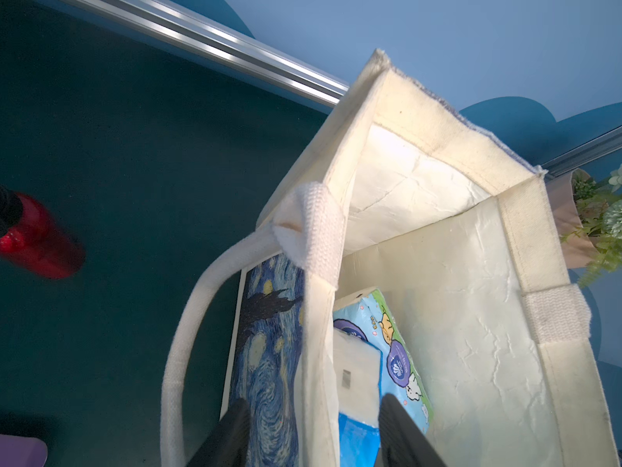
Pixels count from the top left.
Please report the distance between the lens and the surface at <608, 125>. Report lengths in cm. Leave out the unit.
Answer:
54.4
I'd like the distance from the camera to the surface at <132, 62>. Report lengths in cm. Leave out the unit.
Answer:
36.8
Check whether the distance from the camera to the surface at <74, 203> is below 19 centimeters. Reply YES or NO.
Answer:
NO
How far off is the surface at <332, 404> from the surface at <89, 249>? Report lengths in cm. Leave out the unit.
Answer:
32.4
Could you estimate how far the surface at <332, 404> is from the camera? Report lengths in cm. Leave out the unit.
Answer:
9.4
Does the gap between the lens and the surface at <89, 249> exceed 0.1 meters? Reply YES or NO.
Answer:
YES
